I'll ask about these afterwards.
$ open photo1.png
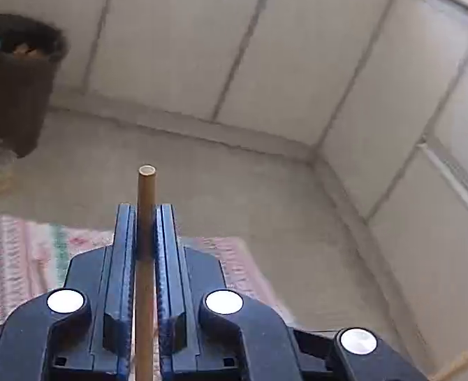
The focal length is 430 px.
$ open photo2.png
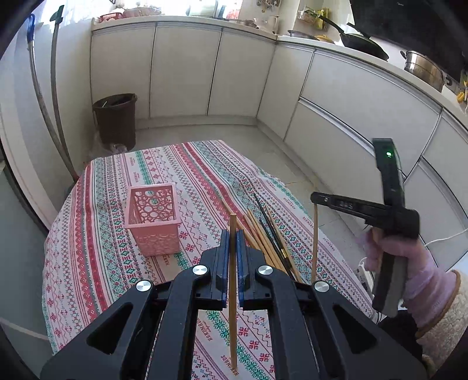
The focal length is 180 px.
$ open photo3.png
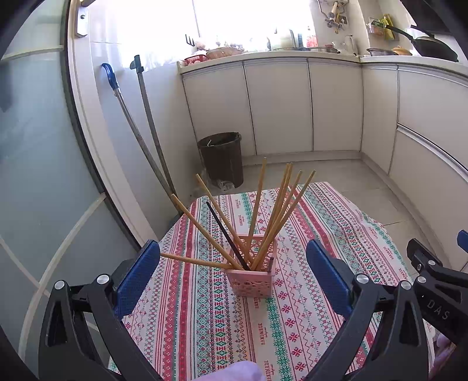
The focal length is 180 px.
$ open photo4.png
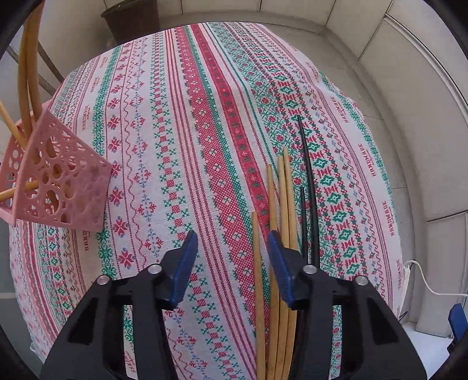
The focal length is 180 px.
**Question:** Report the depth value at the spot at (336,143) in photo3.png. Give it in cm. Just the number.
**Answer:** 110

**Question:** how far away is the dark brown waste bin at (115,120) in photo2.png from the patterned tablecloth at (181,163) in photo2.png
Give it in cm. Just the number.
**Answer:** 58

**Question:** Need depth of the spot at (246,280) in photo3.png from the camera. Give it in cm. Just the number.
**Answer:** 25

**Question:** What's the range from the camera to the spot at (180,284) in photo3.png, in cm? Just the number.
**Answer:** 33

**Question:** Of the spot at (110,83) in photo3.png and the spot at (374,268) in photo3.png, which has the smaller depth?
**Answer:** spot at (374,268) in photo3.png

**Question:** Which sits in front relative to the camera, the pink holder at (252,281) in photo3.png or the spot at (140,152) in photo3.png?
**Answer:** pink holder at (252,281) in photo3.png

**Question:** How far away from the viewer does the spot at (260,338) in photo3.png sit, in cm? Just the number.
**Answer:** 22

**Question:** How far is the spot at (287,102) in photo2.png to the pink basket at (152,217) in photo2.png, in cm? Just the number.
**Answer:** 105

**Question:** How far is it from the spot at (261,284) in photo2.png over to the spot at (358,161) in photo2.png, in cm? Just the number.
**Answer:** 81

